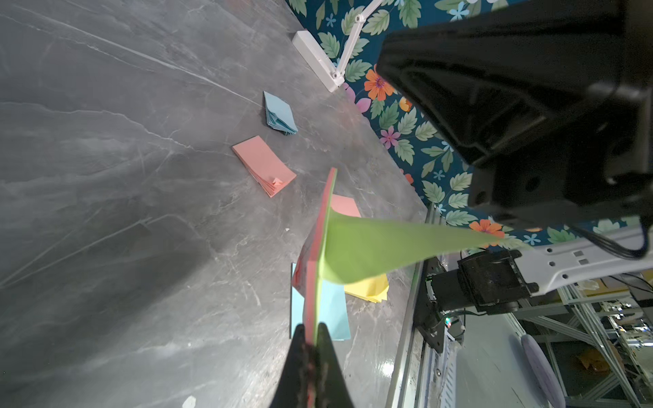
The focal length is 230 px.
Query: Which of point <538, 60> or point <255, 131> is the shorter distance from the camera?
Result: point <538, 60>
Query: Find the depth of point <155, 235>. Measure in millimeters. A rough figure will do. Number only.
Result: 196
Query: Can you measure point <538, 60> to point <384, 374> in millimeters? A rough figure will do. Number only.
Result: 332
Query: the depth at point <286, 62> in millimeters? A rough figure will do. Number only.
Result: 481
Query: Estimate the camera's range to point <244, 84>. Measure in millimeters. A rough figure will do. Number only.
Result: 358
